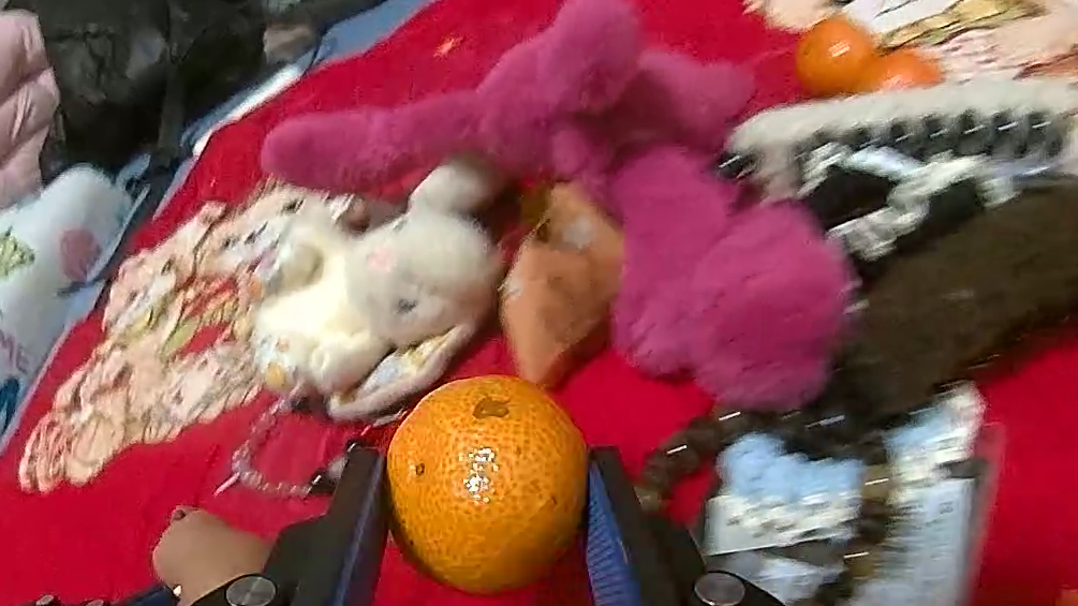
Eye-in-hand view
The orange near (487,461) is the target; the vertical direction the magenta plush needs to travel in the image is down.
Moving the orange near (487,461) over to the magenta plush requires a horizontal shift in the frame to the right.
